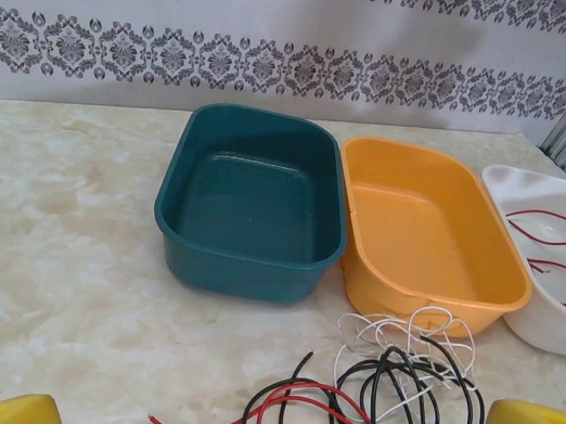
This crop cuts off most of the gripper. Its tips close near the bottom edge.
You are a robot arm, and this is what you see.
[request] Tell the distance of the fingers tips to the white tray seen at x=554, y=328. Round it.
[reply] approx. 38 centimeters
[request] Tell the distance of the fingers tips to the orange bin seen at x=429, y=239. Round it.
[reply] approx. 44 centimeters
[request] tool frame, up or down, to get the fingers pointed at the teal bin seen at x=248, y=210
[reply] down
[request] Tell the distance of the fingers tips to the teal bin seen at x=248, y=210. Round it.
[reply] approx. 38 centimeters
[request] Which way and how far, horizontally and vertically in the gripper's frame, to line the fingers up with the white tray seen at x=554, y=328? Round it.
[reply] 25 centimeters right, then 14 centimeters down
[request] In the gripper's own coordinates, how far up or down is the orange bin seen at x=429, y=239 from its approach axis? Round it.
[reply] 12 centimeters down
